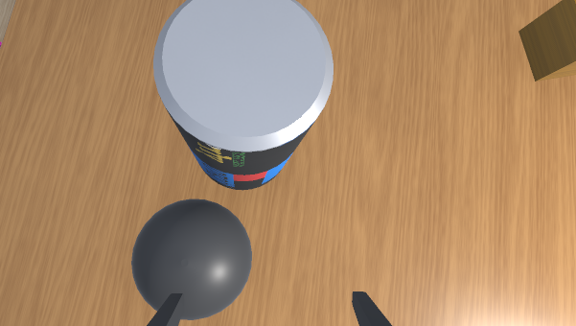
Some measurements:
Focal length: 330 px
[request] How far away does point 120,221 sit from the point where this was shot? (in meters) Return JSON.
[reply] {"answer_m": 0.214}
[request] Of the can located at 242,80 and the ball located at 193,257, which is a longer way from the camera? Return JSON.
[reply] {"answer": "ball"}
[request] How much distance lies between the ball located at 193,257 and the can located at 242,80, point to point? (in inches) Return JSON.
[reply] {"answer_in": 3.5}
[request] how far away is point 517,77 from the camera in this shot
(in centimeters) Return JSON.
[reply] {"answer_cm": 28.1}
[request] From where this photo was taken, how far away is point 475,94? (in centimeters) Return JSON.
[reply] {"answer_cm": 27.3}
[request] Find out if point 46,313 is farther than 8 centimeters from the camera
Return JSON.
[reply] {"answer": true}
